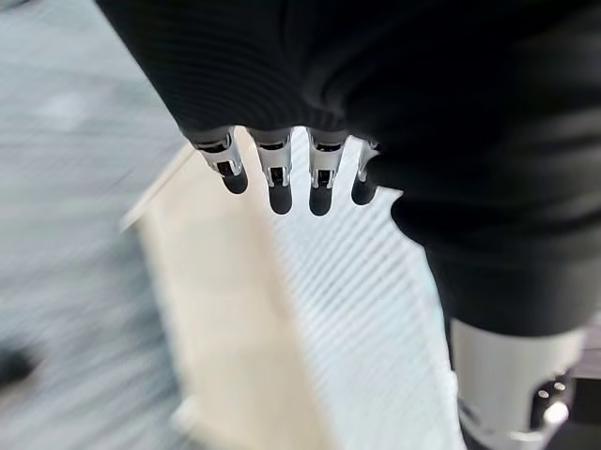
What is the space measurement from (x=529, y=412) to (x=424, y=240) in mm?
59

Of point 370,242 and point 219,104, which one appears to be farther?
point 370,242

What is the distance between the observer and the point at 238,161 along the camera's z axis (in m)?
0.147

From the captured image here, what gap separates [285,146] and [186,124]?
0.201ft

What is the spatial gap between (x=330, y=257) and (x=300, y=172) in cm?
8.9

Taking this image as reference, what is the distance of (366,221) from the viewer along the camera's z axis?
0.819ft

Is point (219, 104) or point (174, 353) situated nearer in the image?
point (219, 104)

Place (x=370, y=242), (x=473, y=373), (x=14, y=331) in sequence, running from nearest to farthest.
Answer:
(x=473, y=373) < (x=370, y=242) < (x=14, y=331)

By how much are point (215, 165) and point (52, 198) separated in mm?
490

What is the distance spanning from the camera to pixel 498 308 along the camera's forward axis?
71 millimetres

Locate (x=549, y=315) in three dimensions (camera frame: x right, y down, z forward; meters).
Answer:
(0.056, 0.016, 0.066)

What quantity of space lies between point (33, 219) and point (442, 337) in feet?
1.915

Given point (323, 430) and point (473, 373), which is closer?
point (473, 373)

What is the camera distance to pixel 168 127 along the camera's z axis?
0.626 meters

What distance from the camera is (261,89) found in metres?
0.075

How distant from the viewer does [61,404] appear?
435 millimetres

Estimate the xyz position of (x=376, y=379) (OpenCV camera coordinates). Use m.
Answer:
(0.067, 0.130, 0.279)

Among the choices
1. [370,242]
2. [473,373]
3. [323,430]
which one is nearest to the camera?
[473,373]

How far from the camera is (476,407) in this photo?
0.091m

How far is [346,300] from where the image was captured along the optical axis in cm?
28.3

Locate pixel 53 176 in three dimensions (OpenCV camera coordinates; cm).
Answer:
(-41.3, -11.1, 47.6)

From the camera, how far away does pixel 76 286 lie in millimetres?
474

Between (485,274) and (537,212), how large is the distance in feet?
0.061
